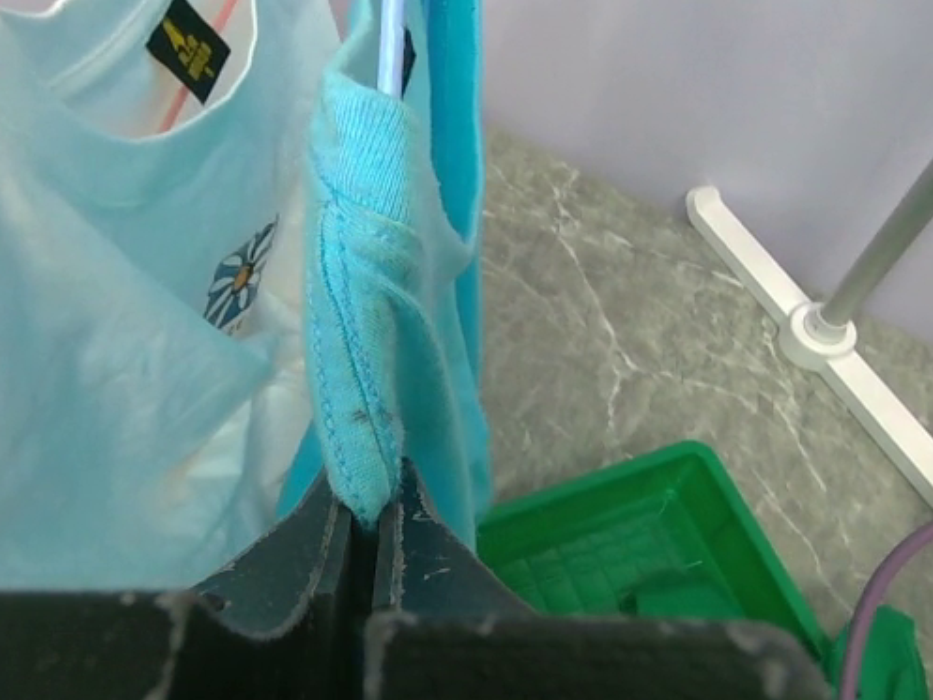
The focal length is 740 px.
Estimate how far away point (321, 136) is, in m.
0.111
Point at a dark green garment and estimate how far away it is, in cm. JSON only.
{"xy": [892, 687], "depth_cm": 39.2}
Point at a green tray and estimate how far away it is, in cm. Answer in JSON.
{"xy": [656, 537], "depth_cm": 56.5}
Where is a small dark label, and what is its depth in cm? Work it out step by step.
Position in the image: (183, 42)
Edges: (161, 20), (218, 74)
Apparent size = √((218 − 161)² + (74 − 20)²) = 79 px
Actual size ≈ 3.1 cm
Depth = focal length × actual size / apparent size = 740 × 3.1 / 79 = 29.0 cm
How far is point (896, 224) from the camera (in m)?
0.517
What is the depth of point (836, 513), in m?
0.576
